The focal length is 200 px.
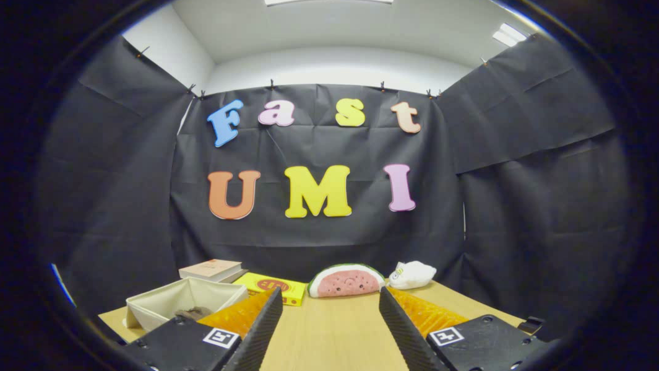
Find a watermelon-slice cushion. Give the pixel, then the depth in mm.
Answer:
[347, 280], 667 mm

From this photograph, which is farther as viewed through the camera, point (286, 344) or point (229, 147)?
point (229, 147)

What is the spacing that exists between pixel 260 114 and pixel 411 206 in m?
1.165

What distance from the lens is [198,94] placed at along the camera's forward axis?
53.56 inches

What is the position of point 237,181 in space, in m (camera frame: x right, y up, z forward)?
(-0.538, 0.033, 1.087)

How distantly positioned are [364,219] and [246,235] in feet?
2.145

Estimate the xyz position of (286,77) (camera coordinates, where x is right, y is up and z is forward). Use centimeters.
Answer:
(-36.0, 103.9, 140.6)

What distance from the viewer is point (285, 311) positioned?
523mm

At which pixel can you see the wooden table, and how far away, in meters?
[330, 345], 0.321 meters

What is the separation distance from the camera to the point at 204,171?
1097 mm

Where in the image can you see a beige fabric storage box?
(182,301)

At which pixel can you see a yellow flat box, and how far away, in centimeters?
[291,290], 63.7 centimeters

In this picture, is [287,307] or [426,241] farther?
[426,241]

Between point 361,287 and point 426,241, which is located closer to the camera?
point 361,287

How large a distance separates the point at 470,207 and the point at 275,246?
114.5cm

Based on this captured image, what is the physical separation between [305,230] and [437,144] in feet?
3.366

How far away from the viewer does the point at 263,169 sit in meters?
1.113

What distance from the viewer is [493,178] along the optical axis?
2.608 feet

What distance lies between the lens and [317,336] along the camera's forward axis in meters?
0.373

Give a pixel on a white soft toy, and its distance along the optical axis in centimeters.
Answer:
(413,274), 66.9 centimeters

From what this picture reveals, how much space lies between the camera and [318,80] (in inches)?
54.75

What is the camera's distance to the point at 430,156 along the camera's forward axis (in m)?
1.138
